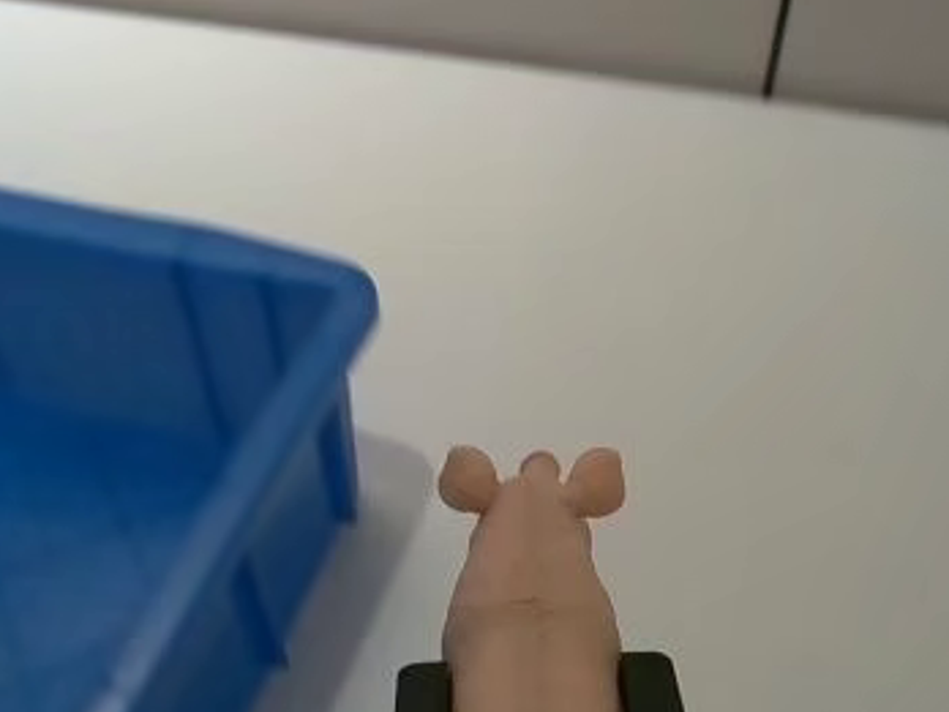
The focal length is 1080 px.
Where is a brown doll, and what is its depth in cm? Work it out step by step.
Pixel: (530, 636)
Opposite edges: (453, 686), (614, 684)
Size in the image = sqrt((614 - 453)^2 + (686 - 684)^2) = 161 px
Physical size: about 2.4 cm
Distance = focal length * physical size / size in the image = 1080 * 2.4 / 161 = 16.1 cm
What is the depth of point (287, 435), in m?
0.231
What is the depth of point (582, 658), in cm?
15.9
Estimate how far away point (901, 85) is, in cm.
45.6
